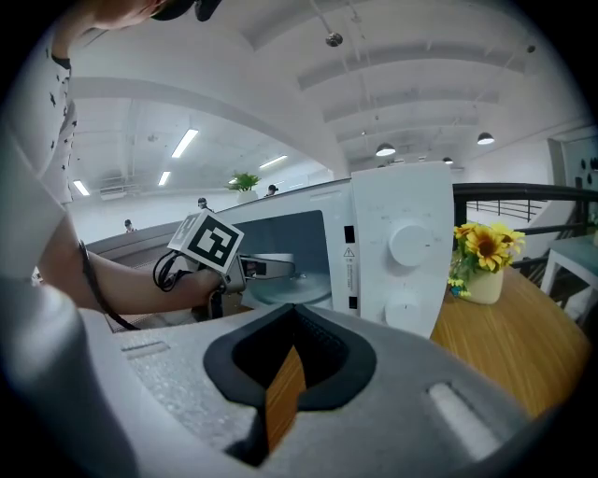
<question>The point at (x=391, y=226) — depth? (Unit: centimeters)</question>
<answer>11.8</answer>
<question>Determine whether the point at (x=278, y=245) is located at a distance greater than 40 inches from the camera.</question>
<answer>no</answer>
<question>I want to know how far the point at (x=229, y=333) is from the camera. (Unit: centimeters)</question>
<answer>6.0</answer>
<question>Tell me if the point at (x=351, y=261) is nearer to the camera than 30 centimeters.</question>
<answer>yes</answer>
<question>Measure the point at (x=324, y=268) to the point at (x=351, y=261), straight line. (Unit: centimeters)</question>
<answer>23.3</answer>
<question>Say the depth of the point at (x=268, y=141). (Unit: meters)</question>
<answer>3.659</answer>
